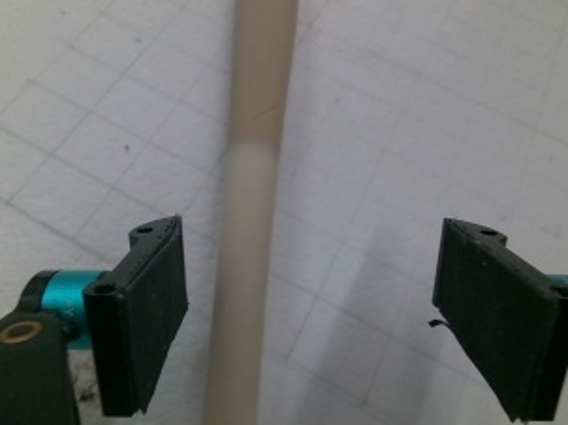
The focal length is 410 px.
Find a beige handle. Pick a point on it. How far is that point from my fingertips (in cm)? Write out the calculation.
Where the fingertips would meet: pixel (305, 252), depth ≈ 11.4 cm
Beige handle: pixel (236, 318), depth ≈ 11.6 cm
Ahead = object depth - fingertip depth = 11.6 - 11.4 = 0.2 cm
Right of the fingertips ≈ -2.0 cm
Down from the fingertips ≈ 1.9 cm
Total distance = √(ahead² + right² + down²) = √(0.2² + (-2.0)² + 1.9²) = 2.8 cm
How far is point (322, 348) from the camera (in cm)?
11.6
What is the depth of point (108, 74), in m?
0.145
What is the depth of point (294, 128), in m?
0.144
